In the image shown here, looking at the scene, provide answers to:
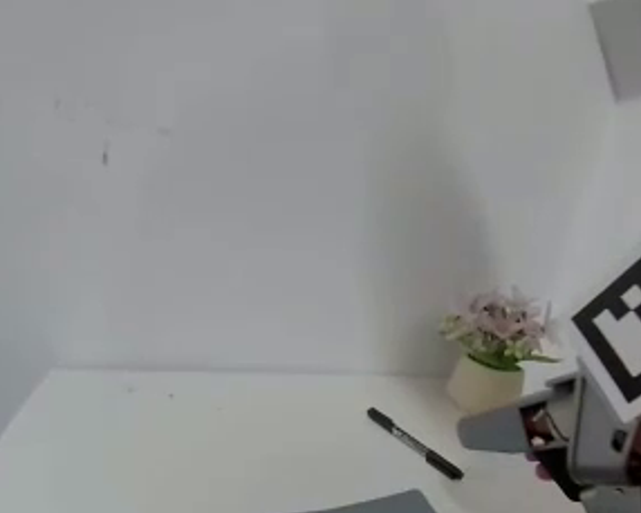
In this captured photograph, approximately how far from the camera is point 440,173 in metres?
0.547

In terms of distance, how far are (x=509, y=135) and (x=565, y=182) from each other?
18.6 centimetres

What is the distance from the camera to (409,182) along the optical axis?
0.534 meters

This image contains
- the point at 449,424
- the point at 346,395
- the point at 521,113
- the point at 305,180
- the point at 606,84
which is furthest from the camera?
the point at 606,84

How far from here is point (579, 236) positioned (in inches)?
25.46

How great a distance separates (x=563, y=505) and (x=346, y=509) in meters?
0.234

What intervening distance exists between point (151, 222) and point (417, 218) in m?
0.375

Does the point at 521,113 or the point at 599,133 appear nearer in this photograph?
the point at 521,113

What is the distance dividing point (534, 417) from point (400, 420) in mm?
272

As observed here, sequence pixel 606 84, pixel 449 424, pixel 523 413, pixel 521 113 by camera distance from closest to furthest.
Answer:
1. pixel 523 413
2. pixel 449 424
3. pixel 521 113
4. pixel 606 84

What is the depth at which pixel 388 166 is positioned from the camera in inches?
20.62

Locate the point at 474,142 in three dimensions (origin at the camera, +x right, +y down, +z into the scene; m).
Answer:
(0.247, -0.210, 0.559)

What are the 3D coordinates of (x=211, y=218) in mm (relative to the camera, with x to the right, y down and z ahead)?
(-140, -52, 469)

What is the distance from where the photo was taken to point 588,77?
62.1cm

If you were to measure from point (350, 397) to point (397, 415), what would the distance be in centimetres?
7.3

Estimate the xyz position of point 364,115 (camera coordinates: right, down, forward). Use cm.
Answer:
(5.5, -20.7, 51.0)

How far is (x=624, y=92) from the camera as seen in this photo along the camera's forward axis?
0.620 m

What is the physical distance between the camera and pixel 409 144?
531 millimetres

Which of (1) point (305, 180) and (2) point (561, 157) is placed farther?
(2) point (561, 157)

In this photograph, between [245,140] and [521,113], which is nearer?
[245,140]

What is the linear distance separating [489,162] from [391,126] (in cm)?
19.4

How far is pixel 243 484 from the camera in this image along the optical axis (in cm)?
24.4

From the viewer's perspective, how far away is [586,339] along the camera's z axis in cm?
11.9
